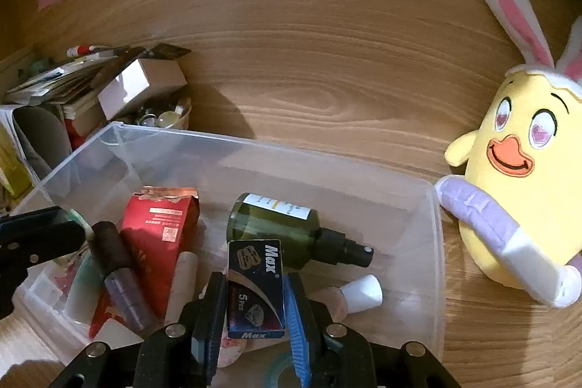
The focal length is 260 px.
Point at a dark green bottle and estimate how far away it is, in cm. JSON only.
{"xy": [255, 216], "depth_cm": 16.4}
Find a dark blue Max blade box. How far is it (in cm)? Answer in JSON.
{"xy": [255, 272], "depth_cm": 12.5}
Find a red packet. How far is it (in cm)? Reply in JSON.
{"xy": [161, 216], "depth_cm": 18.6}
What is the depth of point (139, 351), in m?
0.07
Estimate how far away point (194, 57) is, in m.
0.25
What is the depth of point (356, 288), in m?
0.14
